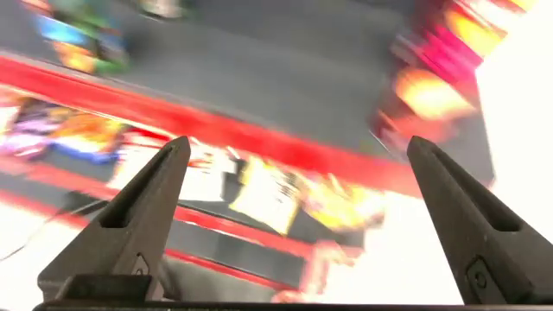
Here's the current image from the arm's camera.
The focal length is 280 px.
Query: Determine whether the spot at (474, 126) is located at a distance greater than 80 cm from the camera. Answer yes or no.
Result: no
